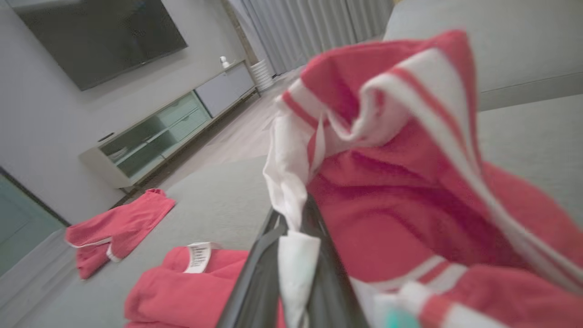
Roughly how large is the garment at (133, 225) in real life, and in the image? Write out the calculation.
Real size ≈ 17.4 cm
Opposite edges: (76, 253), (171, 208)
Size in pixels = √((171 - 76)² + (253 - 208)²) = 105 px
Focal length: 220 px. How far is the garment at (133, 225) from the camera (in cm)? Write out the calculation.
Distance = focal length × real size / size in pixels = 220 × 17.4 / 105 = 36.5 cm
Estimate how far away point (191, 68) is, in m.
2.51
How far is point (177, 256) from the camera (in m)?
0.23
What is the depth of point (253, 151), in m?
1.53
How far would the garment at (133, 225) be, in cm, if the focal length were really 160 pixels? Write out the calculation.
Distance = focal length × real size / size in pixels = 160 × 17.4 / 105 = 26.5 cm
